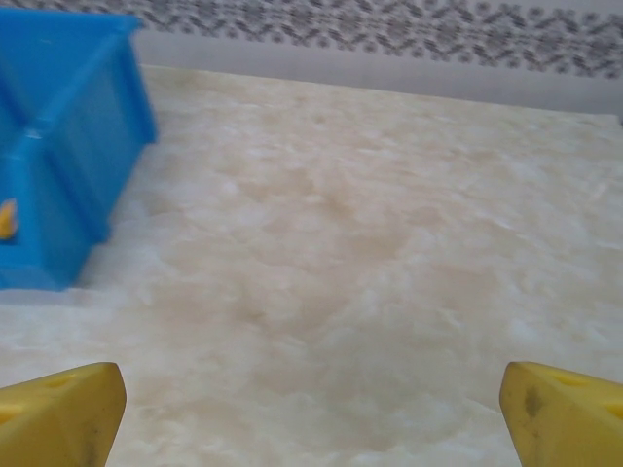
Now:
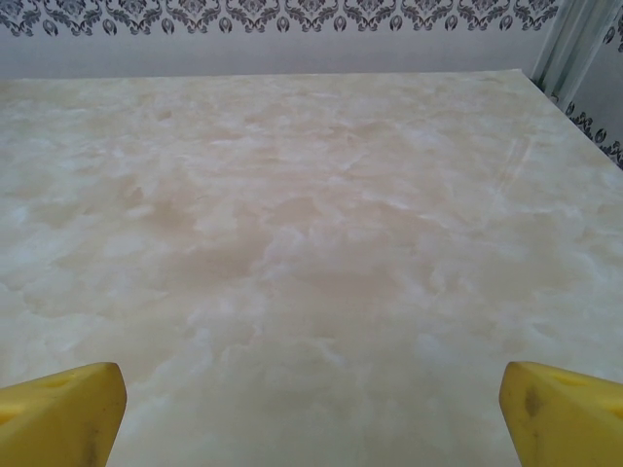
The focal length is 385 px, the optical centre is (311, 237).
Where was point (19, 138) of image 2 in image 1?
[214, 125]
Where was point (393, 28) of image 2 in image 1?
[511, 67]
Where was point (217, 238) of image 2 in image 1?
[372, 228]
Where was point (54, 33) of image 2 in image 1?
[235, 38]
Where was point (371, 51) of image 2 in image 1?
[486, 82]
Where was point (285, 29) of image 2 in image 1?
[420, 57]
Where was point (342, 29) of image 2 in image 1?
[467, 63]
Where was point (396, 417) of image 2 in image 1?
[496, 365]
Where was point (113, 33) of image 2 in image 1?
[280, 43]
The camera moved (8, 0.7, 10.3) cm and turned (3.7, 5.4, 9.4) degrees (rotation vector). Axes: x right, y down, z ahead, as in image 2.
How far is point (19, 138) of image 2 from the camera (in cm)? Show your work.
Same point in image 1: (214, 125)
Lens distortion: small
With the camera's turn undone = (214, 125) rotated by (-3.7, -5.4, -9.4) degrees = (161, 169)
Parallax in x = 161 - 19 = 142 px
Pixels from centre = 161 - 311 = -150 px
Depth = (focal length * move right - pixels from centre * move ahead) / parallax = (385 * 8 - (-150) * 10.3) / 142 = (3080 - (-1545)) / 142 = 4625 / 142 = 32.6 cm
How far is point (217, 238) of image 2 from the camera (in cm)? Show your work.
Same point in image 1: (372, 228)
Lens distortion: small
With the camera's turn undone = (372, 228) rotated by (-3.7, -5.4, -9.4) degrees = (335, 246)
Parallax in x = 335 - 217 = 118 px
Pixels from centre = 335 - 311 = 24 px
Depth = (focal length * move right - pixels from centre * move ahead) / parallax = (385 * 8 - 24 * 10.3) / 118 = (3080 - 247.2) / 118 = 2832.8 / 118 = 24.0 cm
